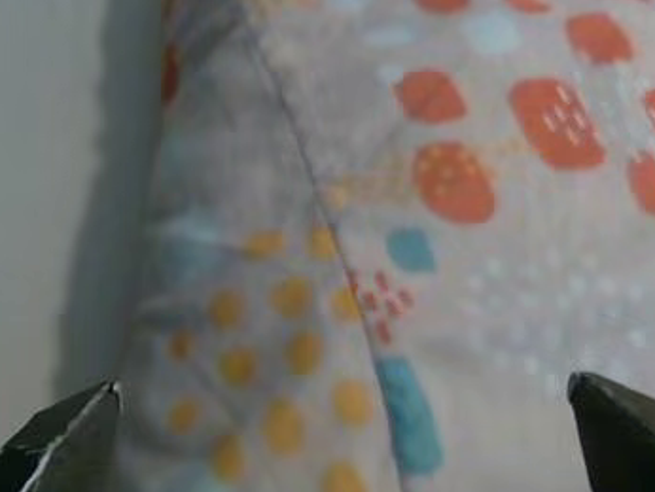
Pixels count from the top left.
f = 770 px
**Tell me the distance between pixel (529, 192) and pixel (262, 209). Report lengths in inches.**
3.8 in

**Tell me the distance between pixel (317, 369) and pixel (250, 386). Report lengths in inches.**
0.9 in

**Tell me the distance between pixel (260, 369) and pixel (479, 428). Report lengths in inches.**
2.8 in

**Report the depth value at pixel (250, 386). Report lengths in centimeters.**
24.2 cm

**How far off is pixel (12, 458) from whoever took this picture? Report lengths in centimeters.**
8.3 cm

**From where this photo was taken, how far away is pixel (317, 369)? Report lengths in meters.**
0.236 m

